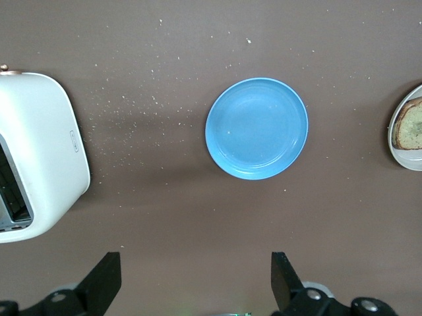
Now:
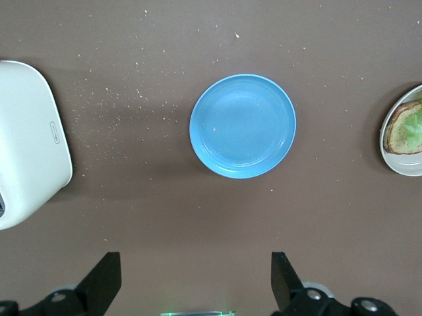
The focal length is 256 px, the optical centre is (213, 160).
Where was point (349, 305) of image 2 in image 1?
on the gripper
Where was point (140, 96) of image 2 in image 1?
[156, 102]
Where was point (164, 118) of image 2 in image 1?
[179, 124]
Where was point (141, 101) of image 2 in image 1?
[157, 107]
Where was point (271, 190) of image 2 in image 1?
[285, 190]
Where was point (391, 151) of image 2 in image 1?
[399, 147]
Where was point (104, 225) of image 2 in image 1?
[121, 232]
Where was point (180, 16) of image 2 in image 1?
[194, 24]
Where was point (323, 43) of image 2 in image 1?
[331, 46]
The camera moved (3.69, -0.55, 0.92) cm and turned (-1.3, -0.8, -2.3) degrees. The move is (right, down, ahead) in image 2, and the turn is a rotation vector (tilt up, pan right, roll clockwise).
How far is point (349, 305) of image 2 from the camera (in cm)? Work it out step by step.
In image 1: it moves with the camera, so can't triangulate
Depth ≈ 67.5 cm
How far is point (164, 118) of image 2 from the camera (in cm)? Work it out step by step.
In image 1: (179, 124)
Lens distortion: small
With the camera's turn undone = (179, 124) rotated by (1.3, 0.8, 2.3) degrees = (184, 117)
Disparity in x = 184 - 164 = 20 px
Pixels from centre = 184 - 213 = -29 px
Depth = (focal length * move right - pixels from centre * move ahead) / disparity = (256 * 3.69 - (-29) * 0.92) / 20 = (944.64 - (-26.68)) / 20 = 971.32 / 20 = 48.6 cm
